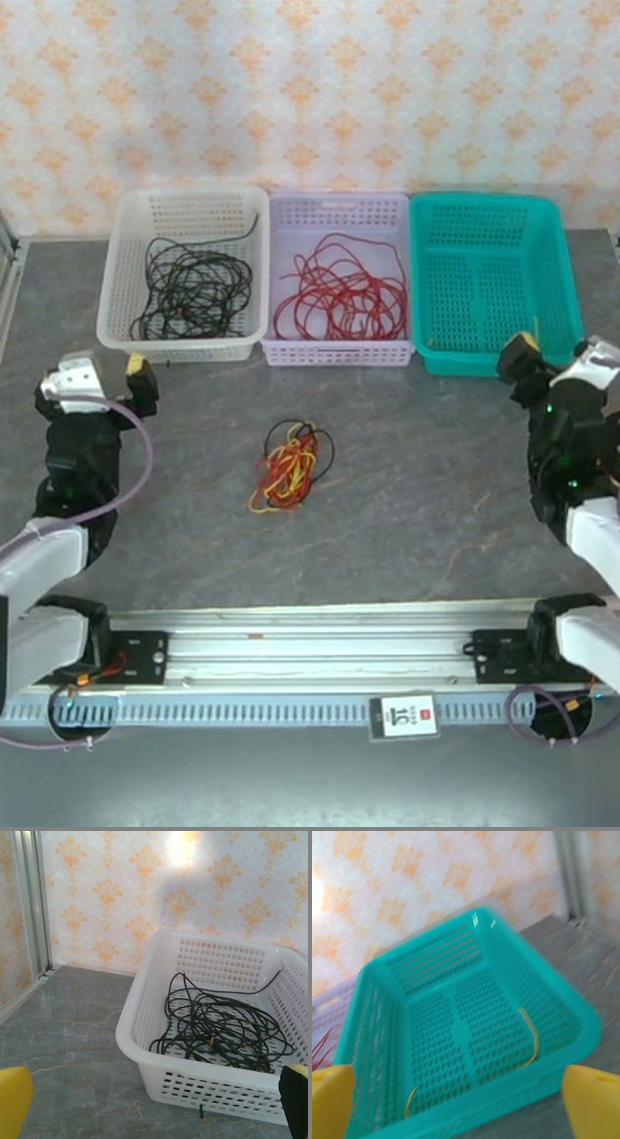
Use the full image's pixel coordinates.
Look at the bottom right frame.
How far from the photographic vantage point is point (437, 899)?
0.478 metres

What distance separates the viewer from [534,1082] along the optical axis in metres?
0.177

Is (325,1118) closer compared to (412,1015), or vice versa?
(325,1118)

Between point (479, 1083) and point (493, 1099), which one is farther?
point (479, 1083)

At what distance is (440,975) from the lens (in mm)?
490

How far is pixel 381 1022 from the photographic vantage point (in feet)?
1.293

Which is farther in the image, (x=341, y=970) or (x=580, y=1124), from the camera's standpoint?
(x=341, y=970)

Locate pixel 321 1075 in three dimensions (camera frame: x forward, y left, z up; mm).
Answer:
(79, 46, -29)

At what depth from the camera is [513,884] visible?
0.499 meters

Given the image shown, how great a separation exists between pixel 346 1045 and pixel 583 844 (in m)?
0.501

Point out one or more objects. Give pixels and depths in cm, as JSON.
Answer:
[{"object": "teal basket", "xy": [572, 1049], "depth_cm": 18.1}]

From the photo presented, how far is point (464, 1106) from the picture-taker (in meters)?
0.182

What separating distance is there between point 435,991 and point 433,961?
59 mm

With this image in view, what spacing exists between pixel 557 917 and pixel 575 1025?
1.245 ft

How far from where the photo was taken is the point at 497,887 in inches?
19.45

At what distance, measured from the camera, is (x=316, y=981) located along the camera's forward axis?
1.636 feet

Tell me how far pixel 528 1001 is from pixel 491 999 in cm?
8.7

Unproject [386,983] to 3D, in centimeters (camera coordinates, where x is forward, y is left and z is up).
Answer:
(47.3, 15.2, 0.3)
